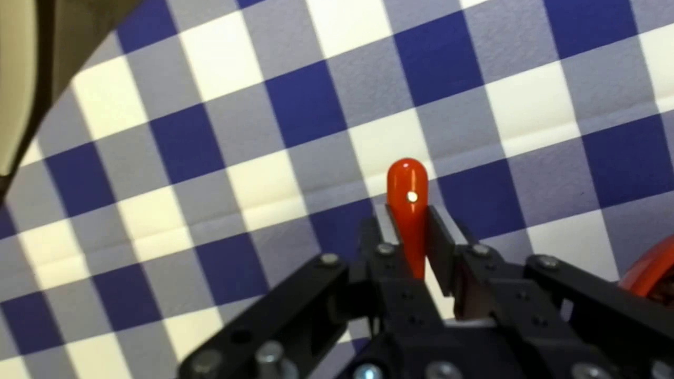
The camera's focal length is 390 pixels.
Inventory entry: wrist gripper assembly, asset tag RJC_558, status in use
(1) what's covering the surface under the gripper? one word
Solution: Tablecloth
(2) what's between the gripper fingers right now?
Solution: a shiny red-orange rod-like piece with a rounded tip
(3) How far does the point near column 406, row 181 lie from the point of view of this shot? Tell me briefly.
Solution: Roughly 16.8cm from the viewpoint.
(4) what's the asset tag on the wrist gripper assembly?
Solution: The asset tag is RJC_558.
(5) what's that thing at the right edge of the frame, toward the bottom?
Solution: It's part of a rounded red object with a dark inside, cut off by the edge of the picture.
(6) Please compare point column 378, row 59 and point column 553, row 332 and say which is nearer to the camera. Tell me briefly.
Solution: The nearer one is point column 553, row 332.
